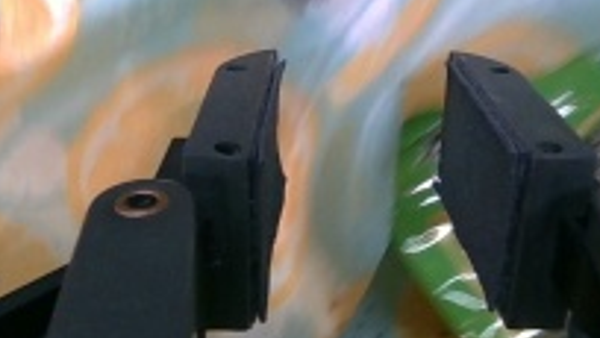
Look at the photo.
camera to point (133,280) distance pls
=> 6.1 centimetres
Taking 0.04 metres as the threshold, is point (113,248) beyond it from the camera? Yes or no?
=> Yes
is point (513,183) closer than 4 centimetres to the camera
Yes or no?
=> No
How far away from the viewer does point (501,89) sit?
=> 8.8 centimetres
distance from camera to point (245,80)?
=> 9.2 centimetres
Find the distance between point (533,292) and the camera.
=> 8.0 centimetres
